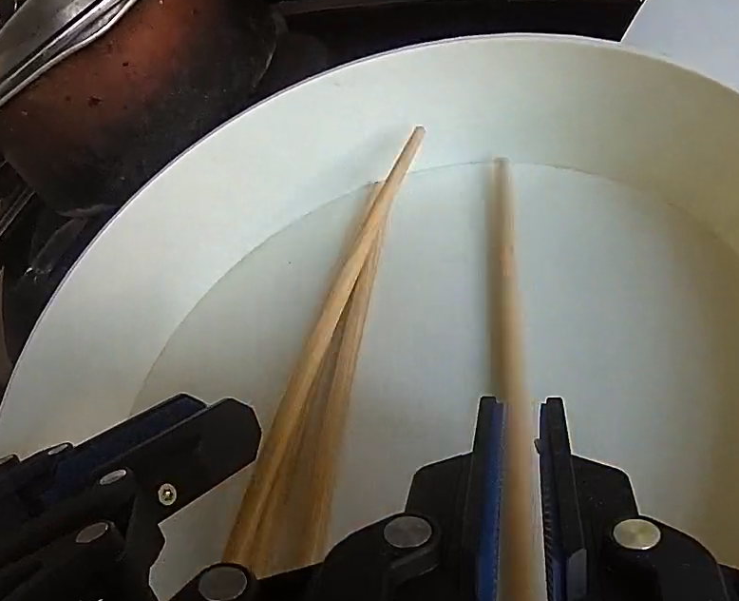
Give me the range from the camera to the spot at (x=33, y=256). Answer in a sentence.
The depth of the spot at (x=33, y=256) is 328 mm.
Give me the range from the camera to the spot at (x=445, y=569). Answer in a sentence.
The depth of the spot at (x=445, y=569) is 75 mm.
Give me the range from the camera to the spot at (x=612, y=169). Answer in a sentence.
The depth of the spot at (x=612, y=169) is 204 mm.
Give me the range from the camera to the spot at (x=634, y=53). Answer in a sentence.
The depth of the spot at (x=634, y=53) is 164 mm.
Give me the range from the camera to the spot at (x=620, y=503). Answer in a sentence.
The depth of the spot at (x=620, y=503) is 84 mm.
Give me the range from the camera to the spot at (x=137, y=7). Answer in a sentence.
The depth of the spot at (x=137, y=7) is 228 mm.
